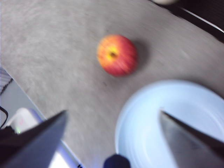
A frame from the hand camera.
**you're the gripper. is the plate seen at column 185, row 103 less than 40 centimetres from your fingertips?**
Yes.

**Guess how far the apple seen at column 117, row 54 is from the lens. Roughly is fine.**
Approximately 28 centimetres.

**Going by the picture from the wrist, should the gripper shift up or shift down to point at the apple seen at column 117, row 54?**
Up.

